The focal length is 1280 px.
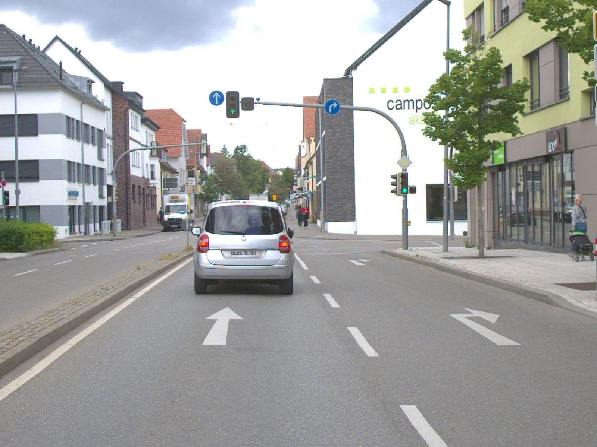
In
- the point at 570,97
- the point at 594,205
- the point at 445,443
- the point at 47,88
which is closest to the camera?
the point at 445,443

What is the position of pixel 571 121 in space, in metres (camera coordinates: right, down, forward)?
(7.75, -2.87, 36.47)

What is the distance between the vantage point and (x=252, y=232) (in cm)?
2039

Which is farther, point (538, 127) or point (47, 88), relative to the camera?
point (47, 88)

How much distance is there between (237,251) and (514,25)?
1121 inches

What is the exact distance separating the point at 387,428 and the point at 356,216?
69753 mm

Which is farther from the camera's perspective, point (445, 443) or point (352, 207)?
point (352, 207)

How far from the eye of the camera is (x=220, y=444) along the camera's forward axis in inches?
325

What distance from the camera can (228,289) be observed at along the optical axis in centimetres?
2068

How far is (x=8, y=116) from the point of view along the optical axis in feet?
253

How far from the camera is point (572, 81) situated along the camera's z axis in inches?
1470

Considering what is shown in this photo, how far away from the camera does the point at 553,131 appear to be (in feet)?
127

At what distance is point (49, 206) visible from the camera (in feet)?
254

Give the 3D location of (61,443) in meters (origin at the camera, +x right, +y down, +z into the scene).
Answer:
(-1.53, 1.41, 8.20)

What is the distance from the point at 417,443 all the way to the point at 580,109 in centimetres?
2833

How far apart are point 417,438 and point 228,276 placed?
469 inches

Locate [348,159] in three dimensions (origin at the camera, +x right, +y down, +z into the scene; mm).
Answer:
(3063, -3881, 78438)

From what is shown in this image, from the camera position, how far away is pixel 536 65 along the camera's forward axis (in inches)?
1639

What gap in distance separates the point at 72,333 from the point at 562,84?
86.3 ft

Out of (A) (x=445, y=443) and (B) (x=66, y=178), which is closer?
(A) (x=445, y=443)

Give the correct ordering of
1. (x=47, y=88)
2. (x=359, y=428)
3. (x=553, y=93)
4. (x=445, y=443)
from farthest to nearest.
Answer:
(x=47, y=88) > (x=553, y=93) > (x=359, y=428) > (x=445, y=443)

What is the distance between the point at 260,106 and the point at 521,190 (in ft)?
34.3

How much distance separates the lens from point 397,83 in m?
78.2
